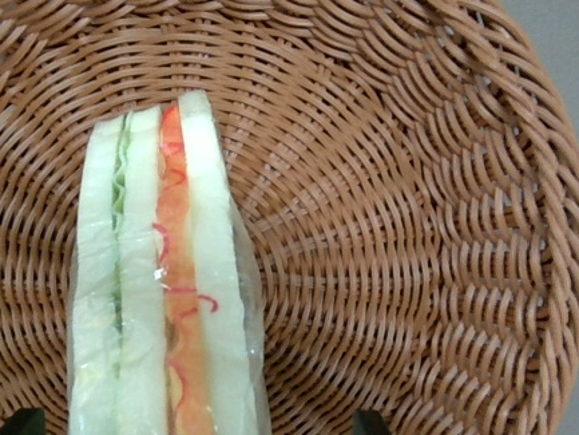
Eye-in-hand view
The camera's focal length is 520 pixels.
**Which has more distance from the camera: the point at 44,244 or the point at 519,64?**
point at 44,244

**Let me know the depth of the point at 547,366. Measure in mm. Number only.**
188

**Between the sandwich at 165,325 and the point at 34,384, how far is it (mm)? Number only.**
132

